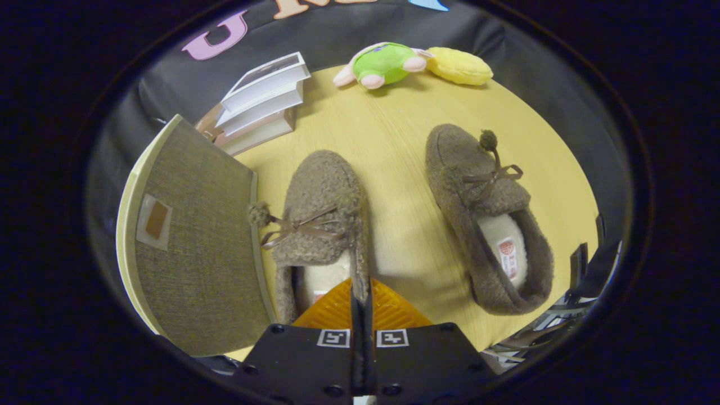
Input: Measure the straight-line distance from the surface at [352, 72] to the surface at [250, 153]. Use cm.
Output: 28.1cm
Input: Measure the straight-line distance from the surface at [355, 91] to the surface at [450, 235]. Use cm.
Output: 37.6cm
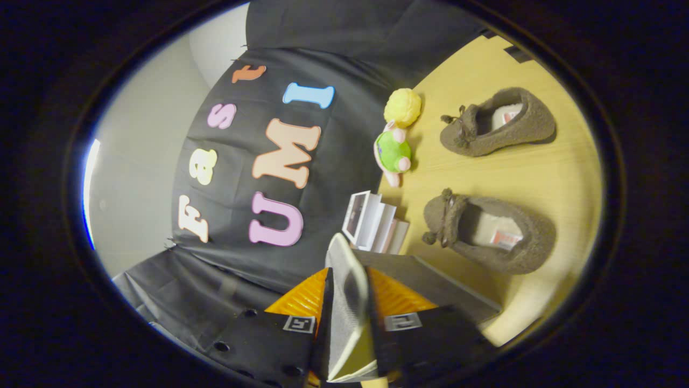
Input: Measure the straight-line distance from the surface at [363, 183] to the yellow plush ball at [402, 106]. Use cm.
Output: 52.1cm
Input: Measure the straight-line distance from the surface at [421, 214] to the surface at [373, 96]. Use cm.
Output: 86.2cm
